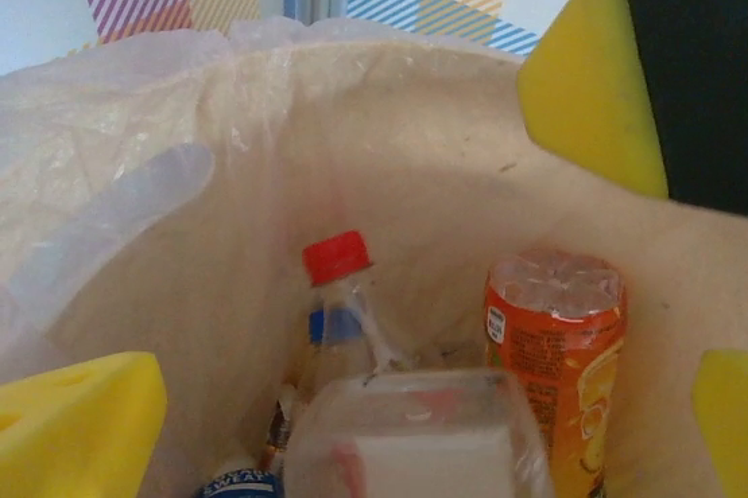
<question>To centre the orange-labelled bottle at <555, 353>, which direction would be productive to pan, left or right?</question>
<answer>right</answer>
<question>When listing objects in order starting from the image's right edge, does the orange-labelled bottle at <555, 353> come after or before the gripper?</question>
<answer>before</answer>
